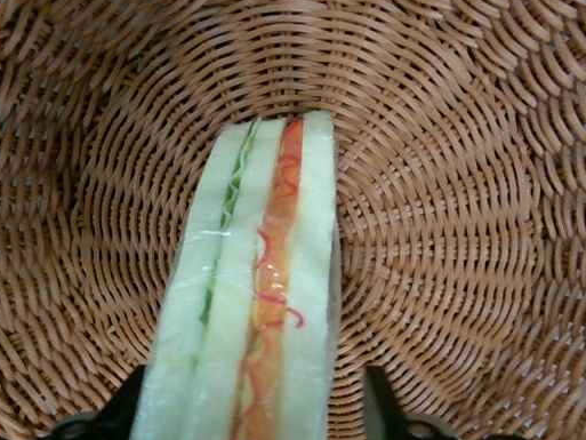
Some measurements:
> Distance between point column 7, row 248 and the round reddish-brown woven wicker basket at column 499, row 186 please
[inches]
around 8.5 in
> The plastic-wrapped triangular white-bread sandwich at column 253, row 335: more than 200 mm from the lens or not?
nope
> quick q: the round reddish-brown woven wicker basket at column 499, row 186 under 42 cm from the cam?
yep
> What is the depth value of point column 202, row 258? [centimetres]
around 14.2 cm
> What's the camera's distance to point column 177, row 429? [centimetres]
around 11.2 cm
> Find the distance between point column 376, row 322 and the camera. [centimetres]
around 20.5 cm
